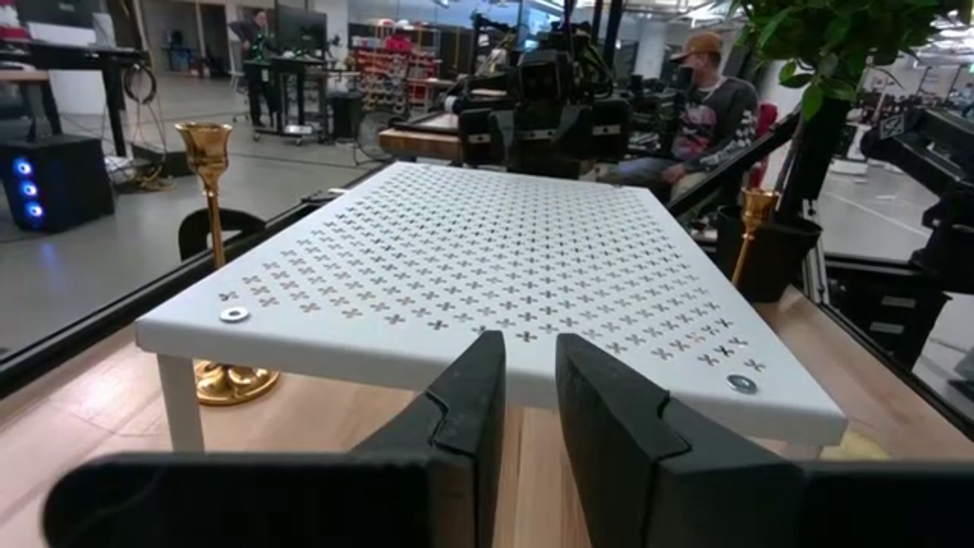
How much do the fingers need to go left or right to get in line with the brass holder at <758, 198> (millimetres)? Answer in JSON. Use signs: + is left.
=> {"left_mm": -233}
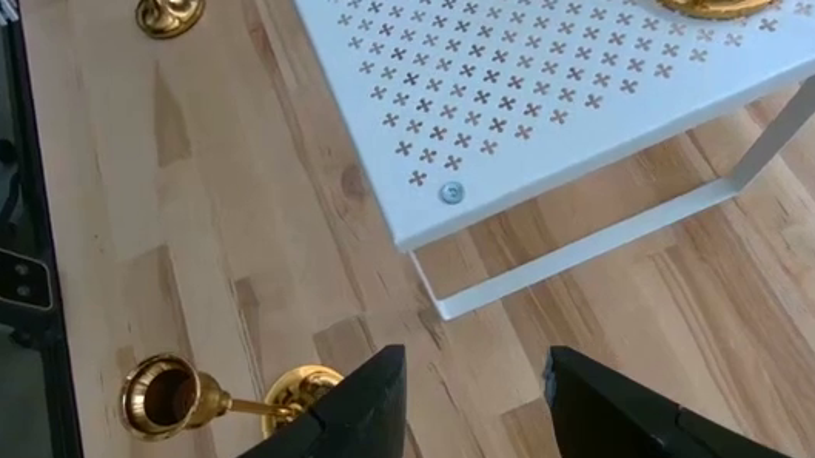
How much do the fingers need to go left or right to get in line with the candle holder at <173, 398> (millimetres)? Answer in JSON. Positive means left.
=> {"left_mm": 117}
